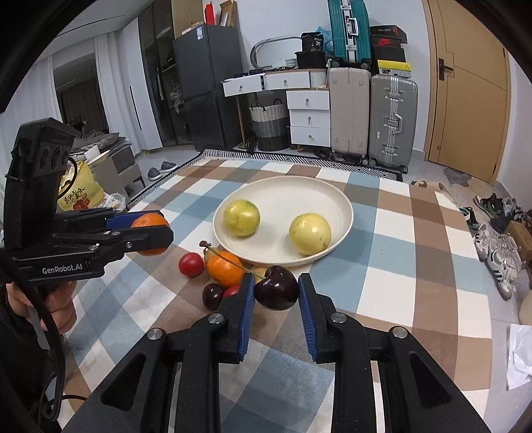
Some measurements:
[request] If you moved straight from the lens to each object at the same pace, which trip, to the dark cherry at pixel (278, 292) or the yellow-green fruit at pixel (309, 232), would be slower?
a: the yellow-green fruit b: the dark cherry
[reply] a
[request] If a radar at the camera scanned the scene, which of the yellow-green fruit at pixel (309, 232) or the dark cherry at pixel (278, 292) would give the shorter echo delay?
a: the yellow-green fruit b: the dark cherry
[reply] b
